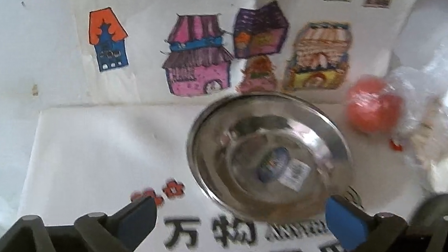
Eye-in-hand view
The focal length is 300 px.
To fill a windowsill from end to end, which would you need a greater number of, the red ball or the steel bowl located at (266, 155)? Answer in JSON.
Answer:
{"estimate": "the red ball"}
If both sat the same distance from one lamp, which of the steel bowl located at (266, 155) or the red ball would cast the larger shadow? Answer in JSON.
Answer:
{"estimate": "the steel bowl"}
